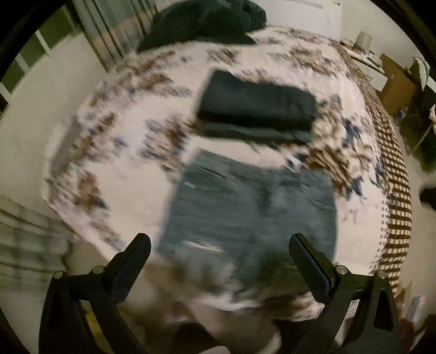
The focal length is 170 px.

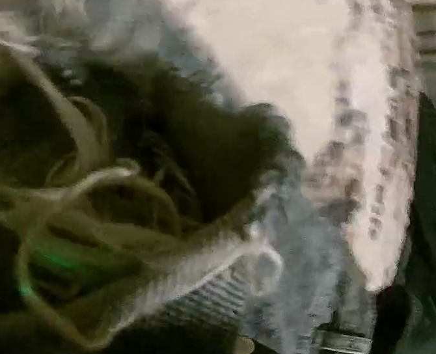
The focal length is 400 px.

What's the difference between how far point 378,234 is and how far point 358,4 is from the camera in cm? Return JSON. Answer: {"estimate_cm": 20}
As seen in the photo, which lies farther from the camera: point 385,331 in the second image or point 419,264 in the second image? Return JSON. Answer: {"estimate": "point 419,264 in the second image"}
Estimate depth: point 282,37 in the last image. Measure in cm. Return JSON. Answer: {"estimate_cm": 32}
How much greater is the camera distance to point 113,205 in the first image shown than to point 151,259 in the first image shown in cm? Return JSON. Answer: {"estimate_cm": 8}
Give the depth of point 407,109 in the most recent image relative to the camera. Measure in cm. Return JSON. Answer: {"estimate_cm": 102}
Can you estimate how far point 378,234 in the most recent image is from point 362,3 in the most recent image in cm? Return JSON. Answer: {"estimate_cm": 43}
